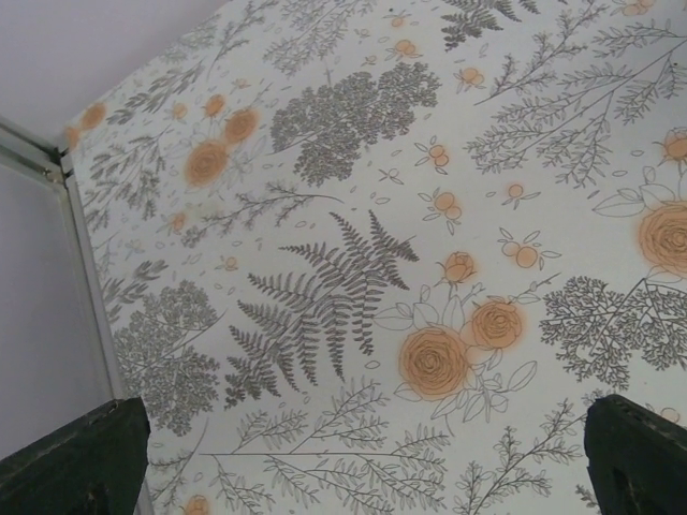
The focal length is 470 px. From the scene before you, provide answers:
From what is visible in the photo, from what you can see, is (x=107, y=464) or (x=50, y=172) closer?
(x=107, y=464)

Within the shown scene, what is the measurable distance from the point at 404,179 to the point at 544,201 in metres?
0.09

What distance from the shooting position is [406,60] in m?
0.34

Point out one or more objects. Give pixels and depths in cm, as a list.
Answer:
- metal frame post (61, 173): 46.7 cm

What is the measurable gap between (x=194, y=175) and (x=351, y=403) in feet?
0.72

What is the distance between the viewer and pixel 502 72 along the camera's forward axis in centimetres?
30.4

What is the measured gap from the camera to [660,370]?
221 mm

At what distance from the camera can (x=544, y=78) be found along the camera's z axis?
0.29m

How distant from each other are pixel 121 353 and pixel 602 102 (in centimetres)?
36.5

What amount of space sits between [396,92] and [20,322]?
330 millimetres

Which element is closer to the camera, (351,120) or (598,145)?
(598,145)

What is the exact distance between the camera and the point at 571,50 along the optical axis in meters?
0.29

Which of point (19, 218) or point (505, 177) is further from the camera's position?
point (19, 218)

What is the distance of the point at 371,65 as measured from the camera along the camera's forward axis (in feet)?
1.13

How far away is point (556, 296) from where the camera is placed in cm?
24.9

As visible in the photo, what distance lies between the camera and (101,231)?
0.39 meters

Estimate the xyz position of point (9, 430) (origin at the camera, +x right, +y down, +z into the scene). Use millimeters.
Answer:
(-215, 112, 303)

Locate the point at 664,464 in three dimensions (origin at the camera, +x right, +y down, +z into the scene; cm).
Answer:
(4.9, 3.2, 6.9)
